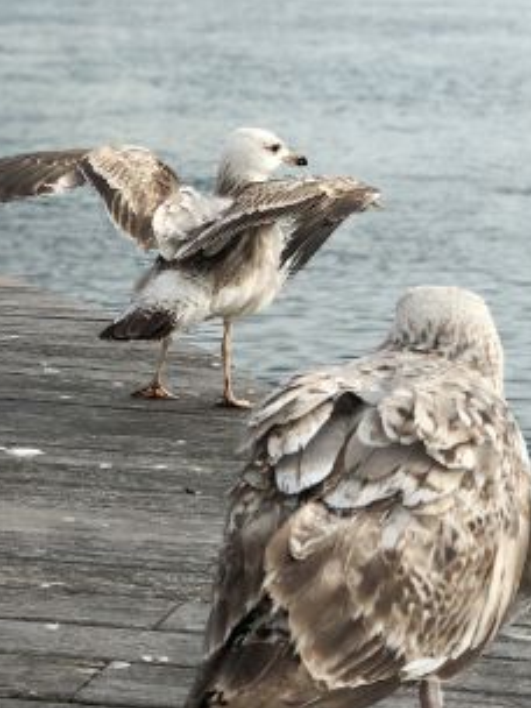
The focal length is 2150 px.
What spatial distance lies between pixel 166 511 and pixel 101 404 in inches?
64.0

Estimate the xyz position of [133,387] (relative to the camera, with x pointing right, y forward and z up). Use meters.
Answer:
(-0.52, 8.58, -0.13)

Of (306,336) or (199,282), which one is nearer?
(199,282)

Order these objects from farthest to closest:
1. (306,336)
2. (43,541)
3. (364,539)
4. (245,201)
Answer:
(306,336) → (245,201) → (43,541) → (364,539)

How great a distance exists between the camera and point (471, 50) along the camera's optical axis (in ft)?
212

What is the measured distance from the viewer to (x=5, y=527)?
646 cm

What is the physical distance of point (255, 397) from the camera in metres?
8.53

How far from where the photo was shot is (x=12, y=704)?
4972mm

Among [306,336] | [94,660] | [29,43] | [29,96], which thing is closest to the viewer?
[94,660]

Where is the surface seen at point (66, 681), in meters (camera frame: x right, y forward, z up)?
(-0.47, 5.13, -0.77)

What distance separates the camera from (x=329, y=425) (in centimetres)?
424

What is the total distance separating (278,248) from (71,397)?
3.25ft

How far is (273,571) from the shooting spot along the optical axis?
4006 millimetres

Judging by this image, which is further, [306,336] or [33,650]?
[306,336]

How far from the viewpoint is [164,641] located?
17.8 feet

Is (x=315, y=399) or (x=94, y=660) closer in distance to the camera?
(x=315, y=399)

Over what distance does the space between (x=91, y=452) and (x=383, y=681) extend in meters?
3.54

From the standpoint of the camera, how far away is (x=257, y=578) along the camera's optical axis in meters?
4.03

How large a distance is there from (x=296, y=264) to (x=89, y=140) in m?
29.3

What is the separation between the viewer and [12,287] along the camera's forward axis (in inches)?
436

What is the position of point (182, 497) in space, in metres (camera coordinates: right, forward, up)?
(-0.26, 6.88, -0.45)

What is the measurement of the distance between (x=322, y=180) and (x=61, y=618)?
2928 millimetres

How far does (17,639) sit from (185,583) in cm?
64
